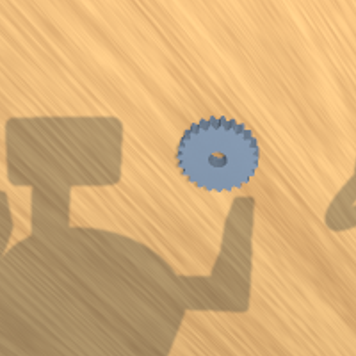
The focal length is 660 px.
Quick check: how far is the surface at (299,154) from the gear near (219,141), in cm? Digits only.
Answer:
3.8
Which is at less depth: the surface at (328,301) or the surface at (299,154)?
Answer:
surface at (299,154)
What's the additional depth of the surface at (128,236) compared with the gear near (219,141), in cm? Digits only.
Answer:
5.1
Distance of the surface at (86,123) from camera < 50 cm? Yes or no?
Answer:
Yes.
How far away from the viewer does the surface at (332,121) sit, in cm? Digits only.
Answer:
28.7
